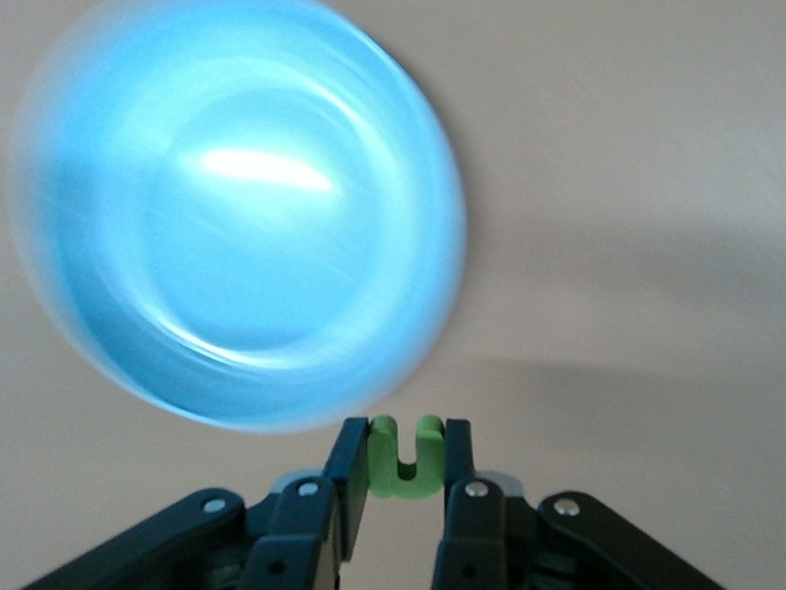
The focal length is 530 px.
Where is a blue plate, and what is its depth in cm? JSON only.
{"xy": [239, 204], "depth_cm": 25.9}
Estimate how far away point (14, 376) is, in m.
0.282
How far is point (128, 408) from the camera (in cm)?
28.0
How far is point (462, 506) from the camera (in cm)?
11.2
